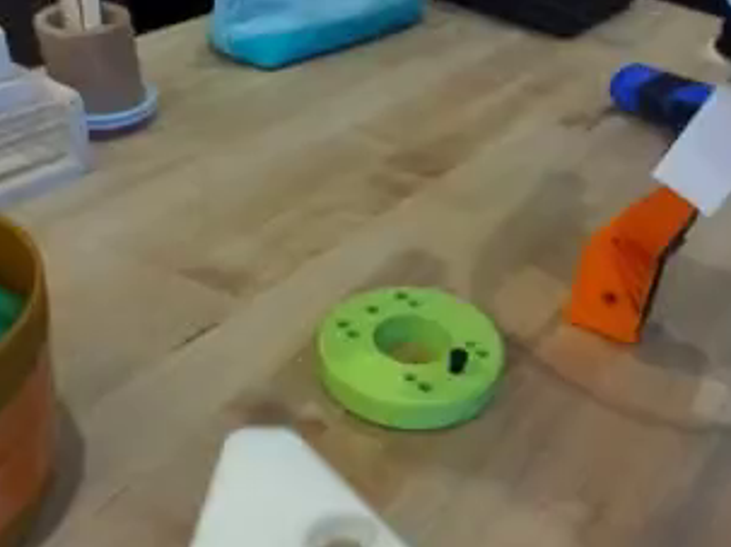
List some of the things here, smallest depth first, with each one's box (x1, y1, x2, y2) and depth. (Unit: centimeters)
- green round disc: [316, 287, 504, 429]; 43.2 cm
- brown cup: [34, 2, 145, 116]; 55.9 cm

